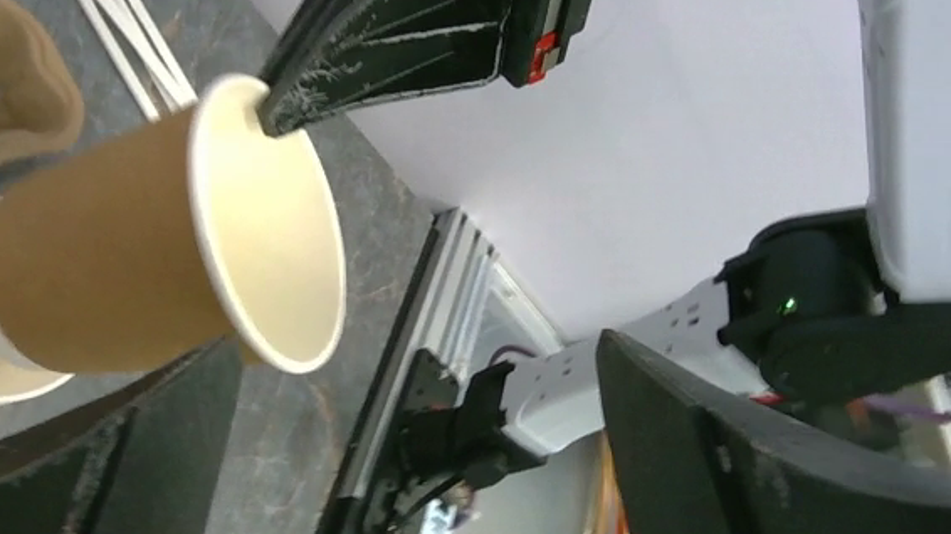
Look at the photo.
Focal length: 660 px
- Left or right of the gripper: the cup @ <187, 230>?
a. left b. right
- a.
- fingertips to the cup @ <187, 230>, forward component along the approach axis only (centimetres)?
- 2.4cm
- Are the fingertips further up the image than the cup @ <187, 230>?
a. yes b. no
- b.
